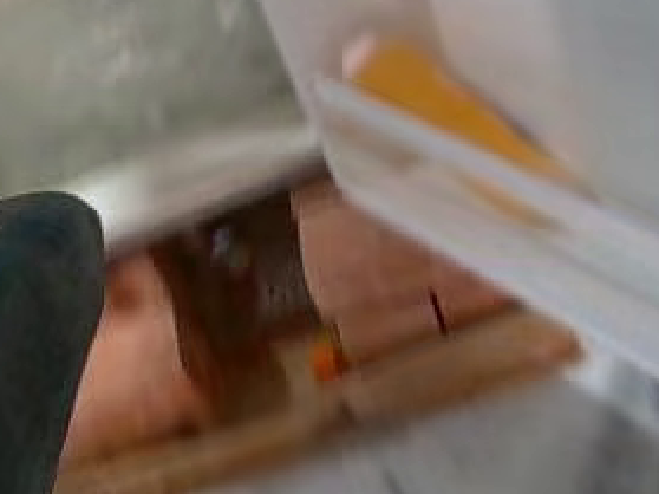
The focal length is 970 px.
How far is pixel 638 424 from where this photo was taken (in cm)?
92.3

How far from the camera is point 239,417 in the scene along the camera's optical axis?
1.048m

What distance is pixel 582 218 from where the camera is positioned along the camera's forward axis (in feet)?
1.883

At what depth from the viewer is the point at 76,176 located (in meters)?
1.009

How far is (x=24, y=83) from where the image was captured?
921 millimetres

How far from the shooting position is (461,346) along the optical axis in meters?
0.947

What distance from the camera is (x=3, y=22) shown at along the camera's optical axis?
34.33 inches

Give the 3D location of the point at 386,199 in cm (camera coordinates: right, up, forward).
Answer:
(4.7, 3.9, 77.6)

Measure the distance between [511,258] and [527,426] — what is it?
332 mm

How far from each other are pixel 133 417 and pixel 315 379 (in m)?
0.198

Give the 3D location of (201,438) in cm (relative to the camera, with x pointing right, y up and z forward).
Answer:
(-13.3, -19.9, 101.6)

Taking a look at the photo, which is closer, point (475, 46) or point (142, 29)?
point (475, 46)

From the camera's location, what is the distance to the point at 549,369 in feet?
3.225

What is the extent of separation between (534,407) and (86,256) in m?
0.910

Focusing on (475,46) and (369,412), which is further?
(369,412)

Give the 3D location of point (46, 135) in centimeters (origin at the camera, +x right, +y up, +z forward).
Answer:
(-28.7, 11.3, 96.6)

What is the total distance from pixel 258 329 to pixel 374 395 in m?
0.205

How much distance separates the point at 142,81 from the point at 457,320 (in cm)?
39.3

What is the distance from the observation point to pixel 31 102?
93.7cm

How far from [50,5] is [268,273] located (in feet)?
1.429
